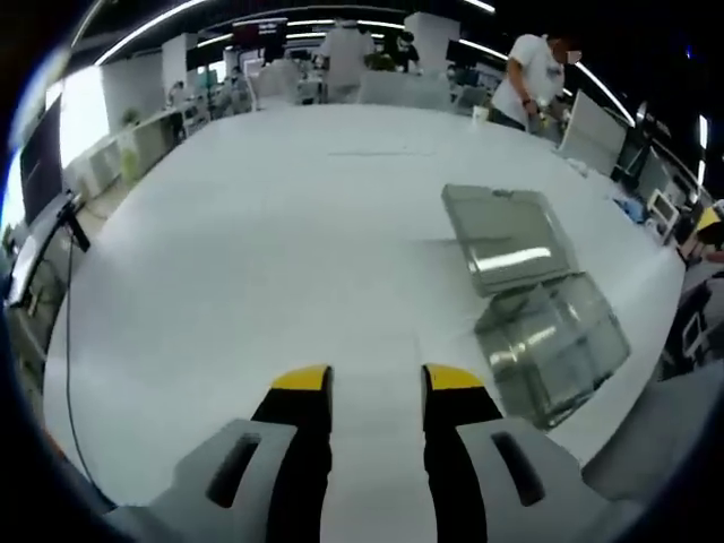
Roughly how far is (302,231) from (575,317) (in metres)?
0.326

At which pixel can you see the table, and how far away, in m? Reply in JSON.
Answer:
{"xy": [260, 238], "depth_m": 0.264}

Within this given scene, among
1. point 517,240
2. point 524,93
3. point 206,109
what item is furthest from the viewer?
point 206,109

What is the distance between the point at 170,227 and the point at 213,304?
19.4cm

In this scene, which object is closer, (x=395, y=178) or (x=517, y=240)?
(x=517, y=240)

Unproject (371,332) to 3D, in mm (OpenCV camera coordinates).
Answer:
(0, 58, 196)

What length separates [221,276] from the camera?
22.0 cm

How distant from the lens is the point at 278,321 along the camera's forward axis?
0.638ft

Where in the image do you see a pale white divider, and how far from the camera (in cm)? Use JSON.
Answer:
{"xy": [375, 451], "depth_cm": 12.9}

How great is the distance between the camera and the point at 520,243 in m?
0.215

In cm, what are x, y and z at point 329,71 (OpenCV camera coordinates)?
(-38.8, -176.0, 167.2)

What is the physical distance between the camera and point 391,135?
56.3 centimetres

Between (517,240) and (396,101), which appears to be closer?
(517,240)

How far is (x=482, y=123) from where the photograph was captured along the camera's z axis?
876 mm

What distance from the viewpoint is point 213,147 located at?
19.78 inches

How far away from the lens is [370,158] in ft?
1.430

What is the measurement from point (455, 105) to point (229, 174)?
281.7 centimetres

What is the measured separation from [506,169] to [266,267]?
569 millimetres

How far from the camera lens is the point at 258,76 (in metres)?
1.401
